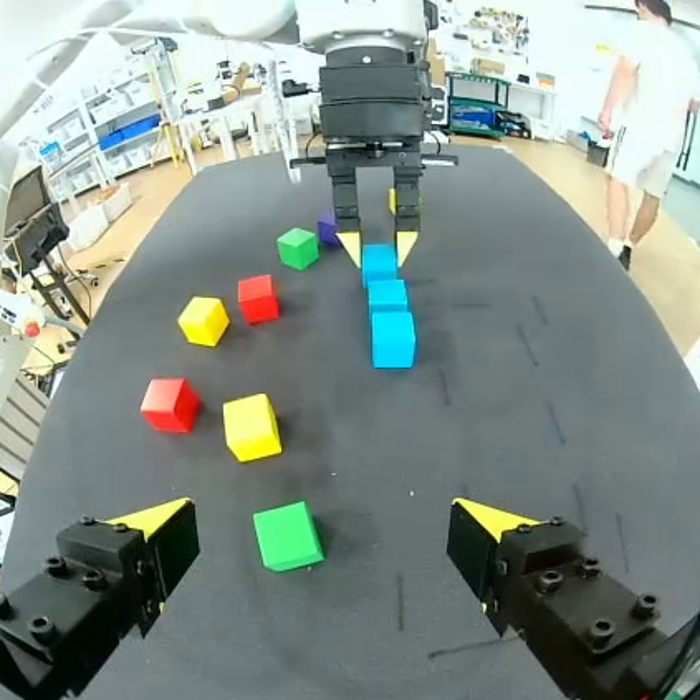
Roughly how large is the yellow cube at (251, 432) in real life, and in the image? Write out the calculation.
Real size ≈ 3.9 cm
Edges: (243, 399), (257, 457)
Apparent size = √((257 − 243)² + (457 − 399)²) = 60 px
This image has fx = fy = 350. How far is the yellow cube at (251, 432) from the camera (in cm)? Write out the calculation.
Depth = focal length × real size / apparent size = 350 × 3.9 / 60 = 22.8 cm
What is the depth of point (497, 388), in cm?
24.5
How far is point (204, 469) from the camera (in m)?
0.23
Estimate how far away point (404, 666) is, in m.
0.14
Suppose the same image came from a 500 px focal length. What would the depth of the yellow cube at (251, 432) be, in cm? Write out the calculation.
Depth = focal length × real size / apparent size = 500 × 3.9 / 60 = 32.5 cm
